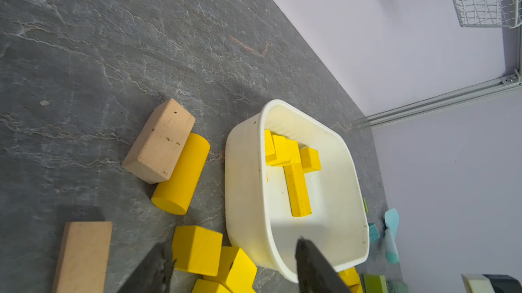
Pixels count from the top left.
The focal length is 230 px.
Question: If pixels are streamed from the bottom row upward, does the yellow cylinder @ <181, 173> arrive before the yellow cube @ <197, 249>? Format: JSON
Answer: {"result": "no"}

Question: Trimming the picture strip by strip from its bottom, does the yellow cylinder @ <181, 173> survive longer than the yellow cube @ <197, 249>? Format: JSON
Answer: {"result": "yes"}

